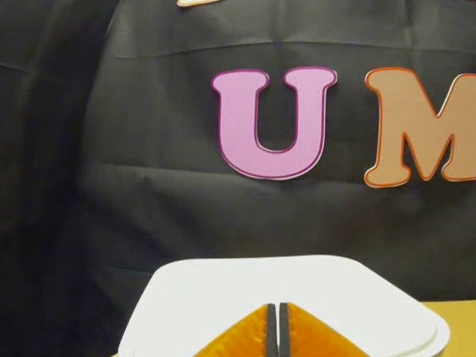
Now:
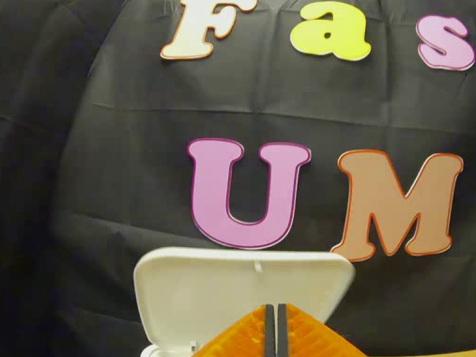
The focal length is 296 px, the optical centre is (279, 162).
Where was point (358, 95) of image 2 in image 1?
[378, 21]
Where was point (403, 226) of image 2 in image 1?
[437, 148]
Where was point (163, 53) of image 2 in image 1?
[180, 1]
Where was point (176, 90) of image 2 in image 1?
[195, 31]
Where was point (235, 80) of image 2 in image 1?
[254, 15]
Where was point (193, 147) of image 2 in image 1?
[217, 80]
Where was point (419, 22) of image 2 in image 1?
out of view
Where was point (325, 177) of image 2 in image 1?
[353, 98]
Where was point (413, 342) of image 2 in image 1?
[456, 283]
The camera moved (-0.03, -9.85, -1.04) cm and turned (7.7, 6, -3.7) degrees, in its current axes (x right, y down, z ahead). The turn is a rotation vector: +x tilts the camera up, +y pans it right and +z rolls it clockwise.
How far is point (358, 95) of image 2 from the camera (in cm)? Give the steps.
In image 1: (378, 21)
Lens distortion: too large to triangulate
Depth ≈ 70.4 cm
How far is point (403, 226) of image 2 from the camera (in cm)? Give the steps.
In image 1: (437, 148)
Lens distortion: too large to triangulate
Depth ≈ 64.2 cm
